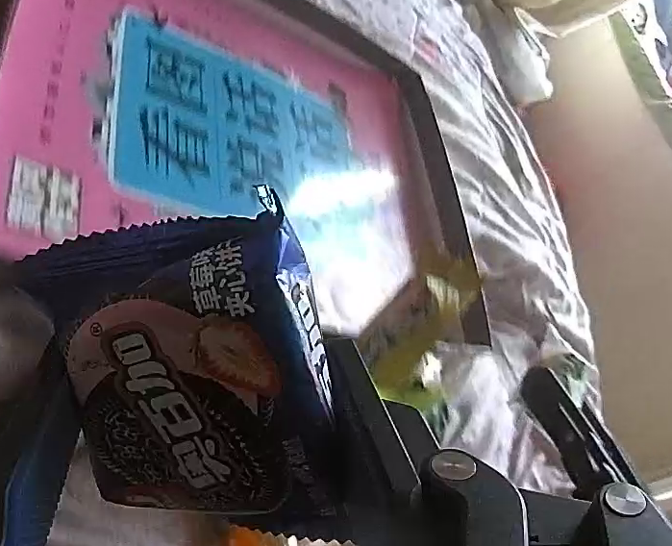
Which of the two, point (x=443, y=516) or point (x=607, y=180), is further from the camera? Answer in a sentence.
Point (x=607, y=180) is the more distant one.

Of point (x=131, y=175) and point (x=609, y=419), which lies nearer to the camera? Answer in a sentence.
Point (x=131, y=175) is closest.

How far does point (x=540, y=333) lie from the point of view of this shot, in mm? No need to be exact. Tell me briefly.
Looks like 515 mm.

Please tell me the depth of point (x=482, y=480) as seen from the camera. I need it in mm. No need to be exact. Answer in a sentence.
It's roughly 80 mm from the lens.

